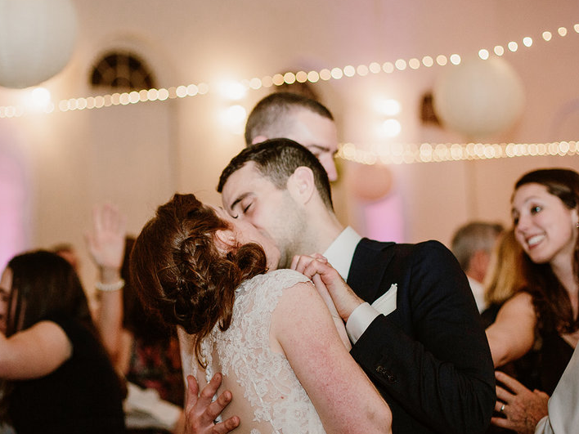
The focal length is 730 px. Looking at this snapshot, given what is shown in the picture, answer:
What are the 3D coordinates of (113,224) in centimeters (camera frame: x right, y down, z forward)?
(-78, 3, 322)

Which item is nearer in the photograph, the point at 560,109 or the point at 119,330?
the point at 119,330

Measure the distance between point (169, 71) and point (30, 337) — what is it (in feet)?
15.0

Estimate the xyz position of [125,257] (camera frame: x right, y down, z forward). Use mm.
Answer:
(-767, 187, 3399)

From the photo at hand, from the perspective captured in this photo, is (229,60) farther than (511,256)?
Yes

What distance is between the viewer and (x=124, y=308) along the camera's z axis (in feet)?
11.0

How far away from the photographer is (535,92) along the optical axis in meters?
8.36

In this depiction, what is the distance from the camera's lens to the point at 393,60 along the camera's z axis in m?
7.93

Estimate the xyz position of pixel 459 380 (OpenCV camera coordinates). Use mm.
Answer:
(343, 331, 1482)

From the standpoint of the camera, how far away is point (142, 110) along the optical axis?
6682mm

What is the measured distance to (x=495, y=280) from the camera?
2.77 meters

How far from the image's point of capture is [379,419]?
1.37 metres

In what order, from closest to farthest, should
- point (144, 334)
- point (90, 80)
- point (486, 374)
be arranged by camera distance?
point (486, 374) < point (144, 334) < point (90, 80)

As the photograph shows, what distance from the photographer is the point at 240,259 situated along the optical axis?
5.11 feet

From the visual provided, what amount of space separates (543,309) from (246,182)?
1.16 metres

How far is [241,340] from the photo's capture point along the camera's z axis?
1.45 metres

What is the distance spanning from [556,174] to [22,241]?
4634 mm

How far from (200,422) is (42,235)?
4839 millimetres

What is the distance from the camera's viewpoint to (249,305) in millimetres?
1458

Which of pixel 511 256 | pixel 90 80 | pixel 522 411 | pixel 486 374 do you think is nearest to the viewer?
pixel 486 374

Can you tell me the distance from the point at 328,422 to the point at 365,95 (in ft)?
21.9

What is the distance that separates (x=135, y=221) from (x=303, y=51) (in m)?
2.45
